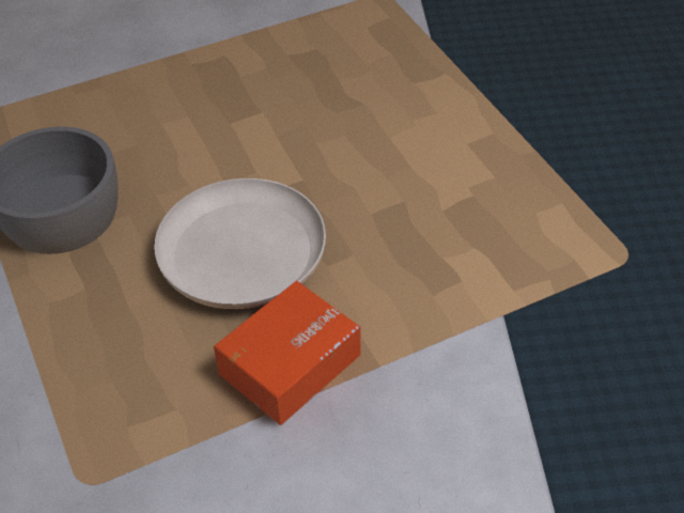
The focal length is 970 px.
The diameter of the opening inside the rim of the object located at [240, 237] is 109 mm.
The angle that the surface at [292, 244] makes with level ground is 0 deg.
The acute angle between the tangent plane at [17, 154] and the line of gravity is 3 deg.
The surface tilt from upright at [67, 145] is 4 deg.
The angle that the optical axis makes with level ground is 48 deg.
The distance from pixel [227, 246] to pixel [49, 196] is 138 mm.
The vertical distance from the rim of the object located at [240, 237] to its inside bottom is 13 mm.
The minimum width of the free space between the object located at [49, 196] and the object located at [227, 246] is 37 mm.
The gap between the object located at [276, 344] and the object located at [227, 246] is 5 mm.
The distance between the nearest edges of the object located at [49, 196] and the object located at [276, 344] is 138 mm.
